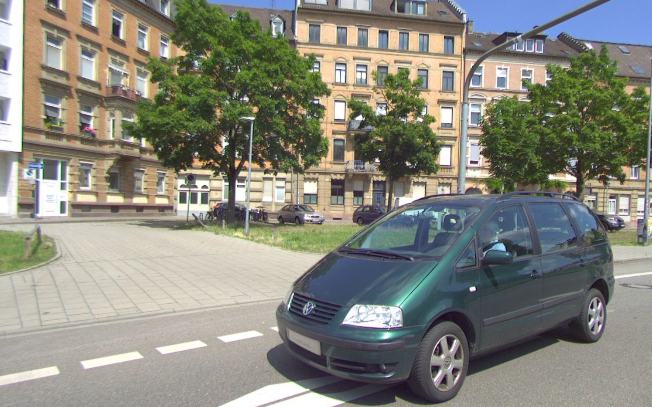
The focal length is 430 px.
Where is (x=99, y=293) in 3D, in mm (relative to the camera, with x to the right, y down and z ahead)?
(-3711, 1425, 7222)

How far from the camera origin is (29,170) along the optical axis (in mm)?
25608

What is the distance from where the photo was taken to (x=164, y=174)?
1489 inches

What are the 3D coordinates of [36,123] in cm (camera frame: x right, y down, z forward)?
(-1770, -470, 2729)

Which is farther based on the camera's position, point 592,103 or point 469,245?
point 592,103

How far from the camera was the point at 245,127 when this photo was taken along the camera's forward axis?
2044 centimetres

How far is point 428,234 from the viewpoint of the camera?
5743 mm

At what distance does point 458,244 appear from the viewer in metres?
3.83

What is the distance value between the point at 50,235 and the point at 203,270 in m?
11.4

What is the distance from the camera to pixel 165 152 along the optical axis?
24.0m

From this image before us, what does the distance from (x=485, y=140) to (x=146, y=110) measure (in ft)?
58.2

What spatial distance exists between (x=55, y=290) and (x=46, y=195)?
81.3 ft

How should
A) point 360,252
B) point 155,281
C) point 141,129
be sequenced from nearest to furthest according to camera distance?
point 360,252
point 155,281
point 141,129

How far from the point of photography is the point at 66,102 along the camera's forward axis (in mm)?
29125

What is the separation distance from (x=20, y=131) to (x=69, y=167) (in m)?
3.90

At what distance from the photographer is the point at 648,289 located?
8840mm

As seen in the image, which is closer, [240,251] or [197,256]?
[197,256]

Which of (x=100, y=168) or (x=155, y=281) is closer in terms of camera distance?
(x=155, y=281)

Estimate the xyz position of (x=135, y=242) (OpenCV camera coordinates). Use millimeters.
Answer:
(-6371, 1280, 14778)

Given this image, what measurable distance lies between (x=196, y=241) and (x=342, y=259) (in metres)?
12.0

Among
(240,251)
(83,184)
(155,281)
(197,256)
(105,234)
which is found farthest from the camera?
(83,184)

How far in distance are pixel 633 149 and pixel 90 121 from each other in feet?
114

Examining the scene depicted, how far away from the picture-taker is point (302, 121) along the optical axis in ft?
73.8
